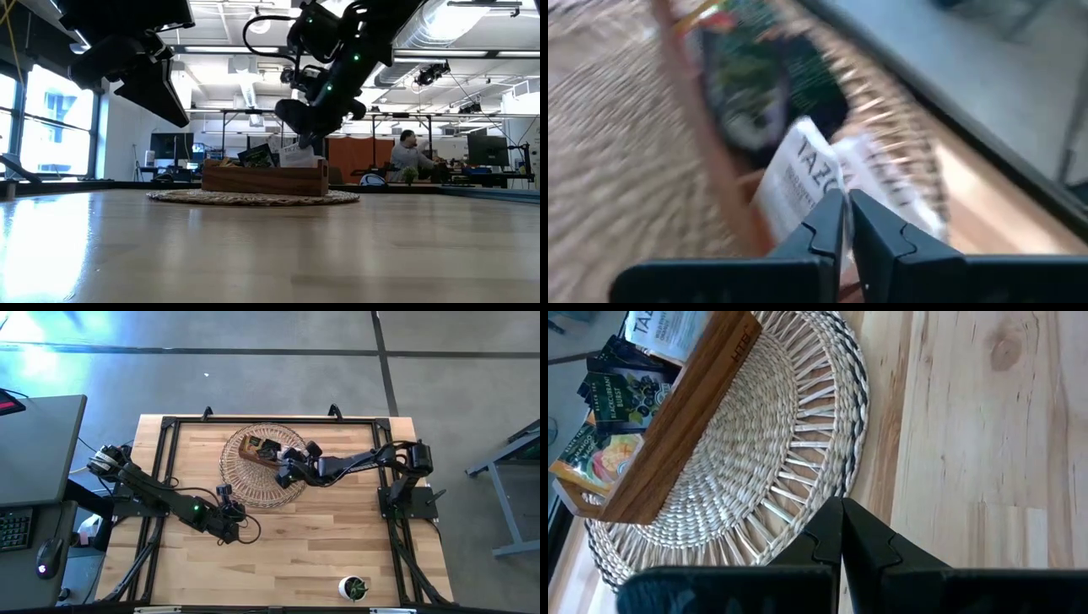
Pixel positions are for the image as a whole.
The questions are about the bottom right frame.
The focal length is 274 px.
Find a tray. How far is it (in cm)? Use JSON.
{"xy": [674, 421], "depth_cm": 26.5}
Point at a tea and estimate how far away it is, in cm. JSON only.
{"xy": [620, 399], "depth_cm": 23.8}
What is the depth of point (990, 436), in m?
0.178
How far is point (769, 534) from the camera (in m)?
0.222
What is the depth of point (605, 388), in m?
0.232
